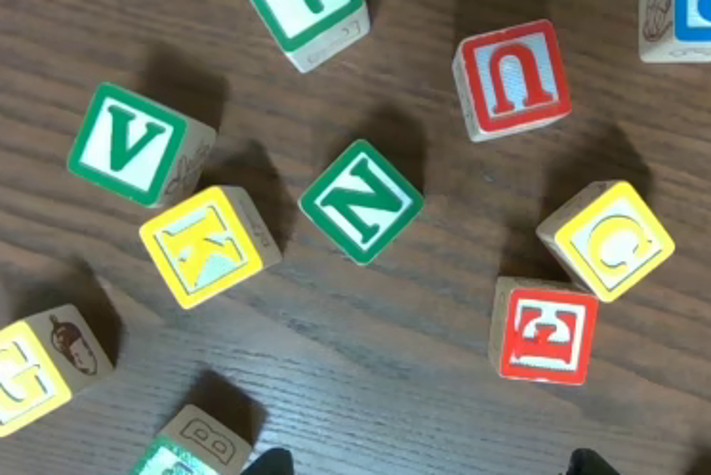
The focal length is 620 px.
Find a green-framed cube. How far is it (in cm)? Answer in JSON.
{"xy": [363, 201], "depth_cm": 19.4}
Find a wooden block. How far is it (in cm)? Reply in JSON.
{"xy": [35, 363], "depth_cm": 19.7}
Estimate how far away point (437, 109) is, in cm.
22.2
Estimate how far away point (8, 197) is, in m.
0.221
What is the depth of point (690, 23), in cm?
19.1
